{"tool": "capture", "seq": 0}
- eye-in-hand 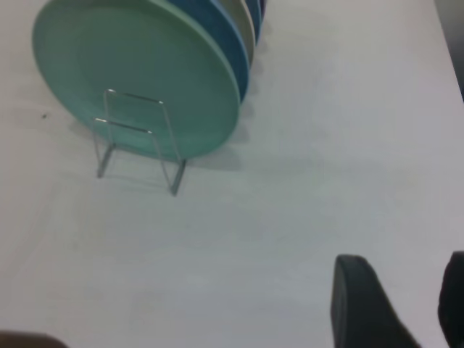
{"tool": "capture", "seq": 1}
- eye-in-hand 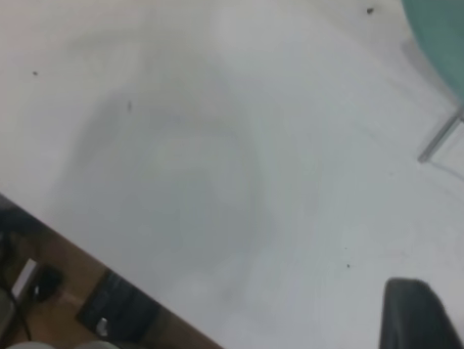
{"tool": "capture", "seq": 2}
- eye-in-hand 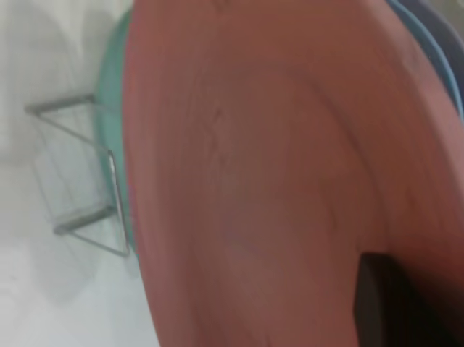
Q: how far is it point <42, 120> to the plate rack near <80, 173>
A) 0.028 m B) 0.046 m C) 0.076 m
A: B
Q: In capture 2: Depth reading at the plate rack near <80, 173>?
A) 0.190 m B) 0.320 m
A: B
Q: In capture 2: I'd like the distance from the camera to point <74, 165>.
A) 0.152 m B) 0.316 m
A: B
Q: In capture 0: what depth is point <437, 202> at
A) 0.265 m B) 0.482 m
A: B
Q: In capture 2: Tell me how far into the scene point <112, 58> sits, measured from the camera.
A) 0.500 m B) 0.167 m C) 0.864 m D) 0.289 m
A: D
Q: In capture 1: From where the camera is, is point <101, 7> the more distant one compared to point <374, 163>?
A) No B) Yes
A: B
